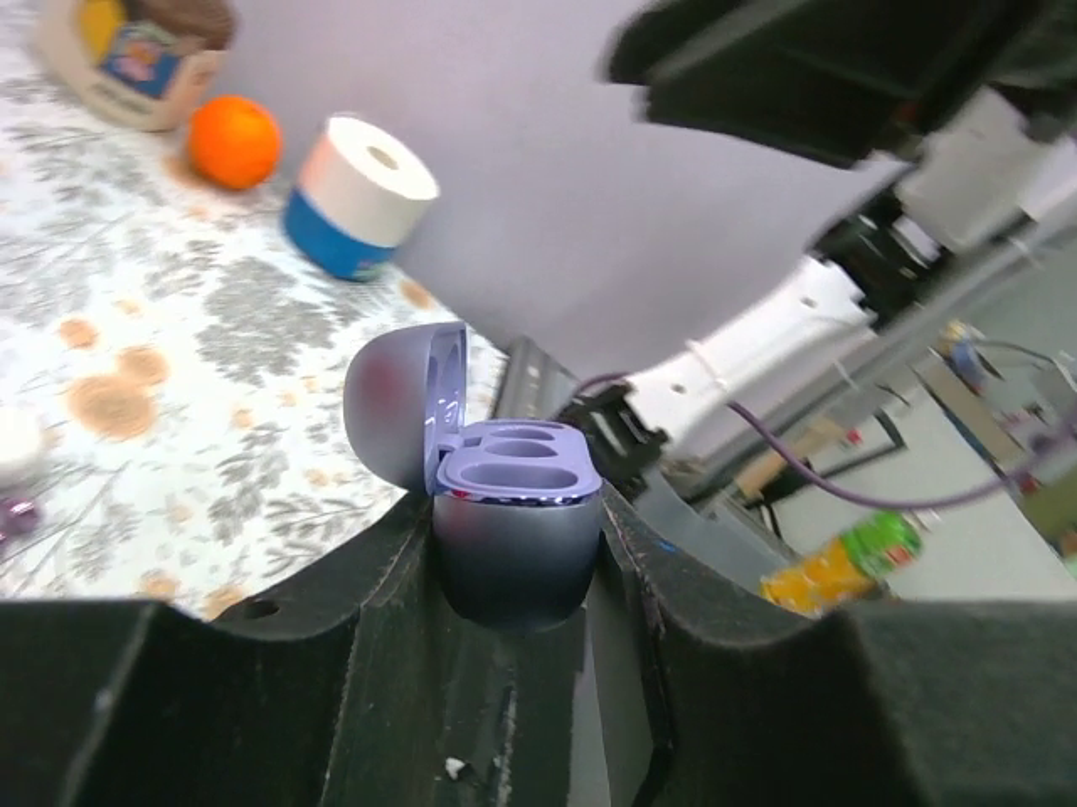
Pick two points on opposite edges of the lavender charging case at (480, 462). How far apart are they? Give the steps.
Real span ≈ 5.9 cm
Endpoints: (397, 330), (574, 611)
Span in pixels = √((574 − 397)² + (611 − 330)²) = 332 px
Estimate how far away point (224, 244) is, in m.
0.55
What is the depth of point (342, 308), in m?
0.60
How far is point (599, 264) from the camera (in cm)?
74.5
